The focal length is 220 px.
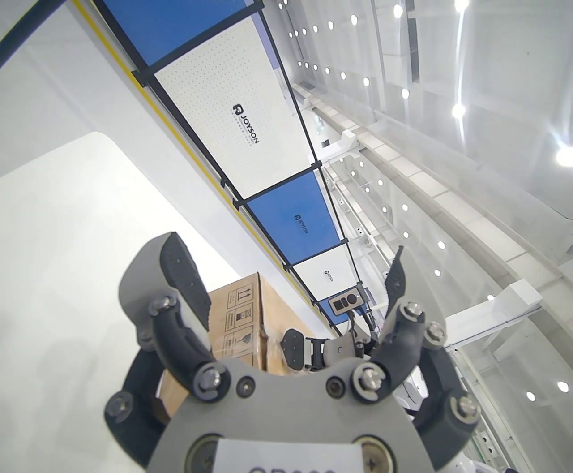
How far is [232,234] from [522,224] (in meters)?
9.237

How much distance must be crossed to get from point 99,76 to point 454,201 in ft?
33.597

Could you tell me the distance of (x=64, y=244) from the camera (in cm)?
24.6

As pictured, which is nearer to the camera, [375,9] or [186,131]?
[186,131]

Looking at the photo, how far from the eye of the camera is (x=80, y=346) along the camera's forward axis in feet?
0.723

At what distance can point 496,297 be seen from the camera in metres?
6.210

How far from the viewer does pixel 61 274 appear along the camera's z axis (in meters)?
0.231

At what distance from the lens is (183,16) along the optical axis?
1.491m

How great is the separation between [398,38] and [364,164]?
4.695 meters

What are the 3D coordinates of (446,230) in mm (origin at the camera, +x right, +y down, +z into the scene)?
(6213, -246, 8373)

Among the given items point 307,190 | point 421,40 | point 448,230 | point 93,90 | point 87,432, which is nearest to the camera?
point 87,432

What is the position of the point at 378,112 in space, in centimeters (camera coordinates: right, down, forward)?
(391.6, -562.6, 950.1)

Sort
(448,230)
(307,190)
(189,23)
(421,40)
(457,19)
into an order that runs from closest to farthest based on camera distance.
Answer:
(189,23)
(307,190)
(457,19)
(421,40)
(448,230)

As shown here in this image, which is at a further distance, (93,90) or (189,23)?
(189,23)

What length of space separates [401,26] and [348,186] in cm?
589.2

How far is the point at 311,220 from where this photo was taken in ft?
9.947

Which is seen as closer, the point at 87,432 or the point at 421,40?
the point at 87,432

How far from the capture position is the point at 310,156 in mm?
2420

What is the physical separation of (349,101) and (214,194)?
36.058 ft

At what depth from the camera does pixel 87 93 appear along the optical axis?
1.122 metres

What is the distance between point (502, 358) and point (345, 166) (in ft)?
32.827

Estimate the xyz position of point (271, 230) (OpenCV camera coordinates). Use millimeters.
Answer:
(-270, -89, 3025)

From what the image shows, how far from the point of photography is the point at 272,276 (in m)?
2.888
